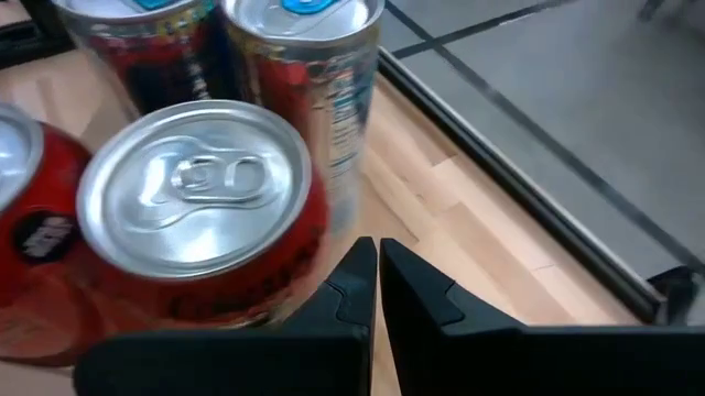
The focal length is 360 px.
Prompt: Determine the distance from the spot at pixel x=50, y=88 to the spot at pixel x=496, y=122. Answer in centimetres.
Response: 167.0 centimeters

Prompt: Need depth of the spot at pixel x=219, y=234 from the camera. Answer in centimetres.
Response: 8.4 centimeters

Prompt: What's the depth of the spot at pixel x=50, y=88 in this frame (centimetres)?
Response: 47.9 centimeters

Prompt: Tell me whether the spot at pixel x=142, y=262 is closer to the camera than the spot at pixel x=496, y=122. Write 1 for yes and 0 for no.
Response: 1

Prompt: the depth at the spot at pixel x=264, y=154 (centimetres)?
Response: 9.9 centimeters

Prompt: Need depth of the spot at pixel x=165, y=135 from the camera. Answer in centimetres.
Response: 9.9 centimeters

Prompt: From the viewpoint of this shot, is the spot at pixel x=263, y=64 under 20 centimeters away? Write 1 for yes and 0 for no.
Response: 1

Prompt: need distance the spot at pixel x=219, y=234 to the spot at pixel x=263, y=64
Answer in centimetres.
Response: 5.8 centimeters

